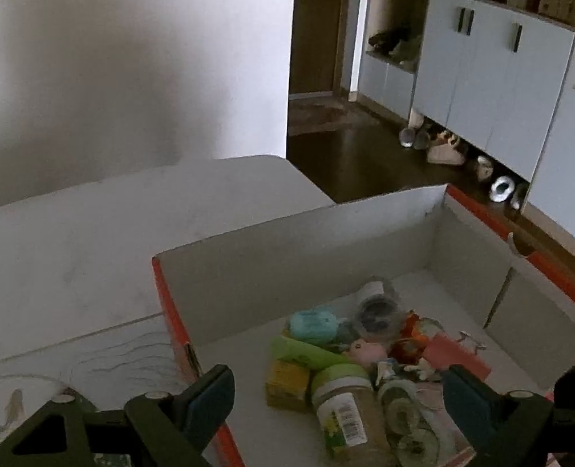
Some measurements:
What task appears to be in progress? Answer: Sorting or picking items from a box
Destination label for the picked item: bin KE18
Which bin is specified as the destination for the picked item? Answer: KE18
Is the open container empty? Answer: No, it is not.
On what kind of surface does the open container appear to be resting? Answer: The open container appears to be resting on a pale, smooth tabletop.
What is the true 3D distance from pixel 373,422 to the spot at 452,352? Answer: 3.3 inches
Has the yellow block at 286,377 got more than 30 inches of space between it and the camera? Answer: no
